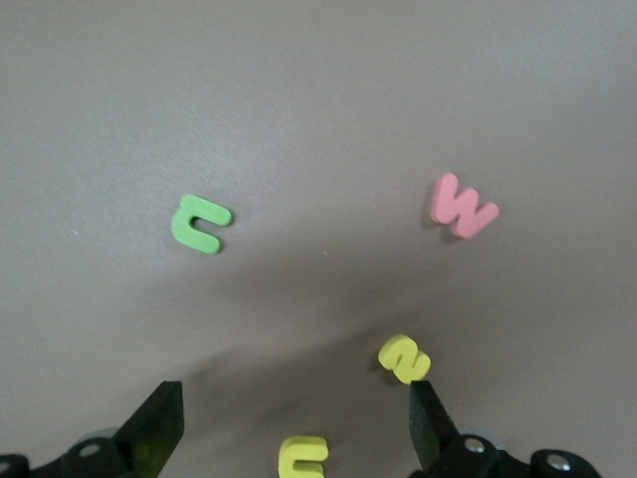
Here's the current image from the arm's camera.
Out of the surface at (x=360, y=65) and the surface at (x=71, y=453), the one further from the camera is the surface at (x=360, y=65).
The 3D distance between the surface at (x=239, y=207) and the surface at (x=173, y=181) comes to 3.3 cm.
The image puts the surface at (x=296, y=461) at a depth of 20.1 cm.
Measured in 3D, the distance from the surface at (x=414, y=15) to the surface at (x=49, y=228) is 20.6 cm.
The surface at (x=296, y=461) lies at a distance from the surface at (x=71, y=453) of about 12.7 cm.
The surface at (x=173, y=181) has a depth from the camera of 18.4 cm.
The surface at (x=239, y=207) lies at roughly 18.9 cm from the camera.
